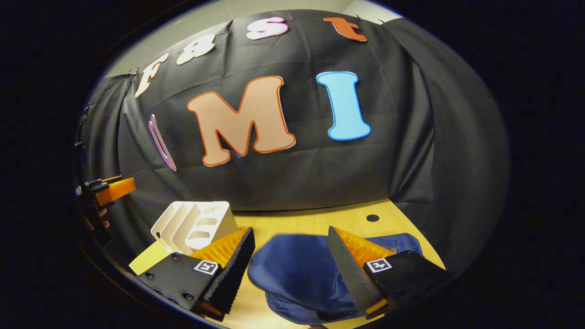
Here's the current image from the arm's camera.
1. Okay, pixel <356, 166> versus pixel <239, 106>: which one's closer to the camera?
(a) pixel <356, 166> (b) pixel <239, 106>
(b) pixel <239, 106>
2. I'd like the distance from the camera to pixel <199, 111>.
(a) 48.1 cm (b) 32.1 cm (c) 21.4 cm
(a) 48.1 cm
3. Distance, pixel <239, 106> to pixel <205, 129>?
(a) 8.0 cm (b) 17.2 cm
(b) 17.2 cm
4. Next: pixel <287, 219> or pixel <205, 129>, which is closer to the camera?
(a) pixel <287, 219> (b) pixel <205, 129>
(b) pixel <205, 129>
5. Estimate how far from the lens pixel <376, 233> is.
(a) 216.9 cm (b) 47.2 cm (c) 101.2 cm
(b) 47.2 cm
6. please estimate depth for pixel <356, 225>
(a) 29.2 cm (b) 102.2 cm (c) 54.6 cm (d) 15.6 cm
(c) 54.6 cm
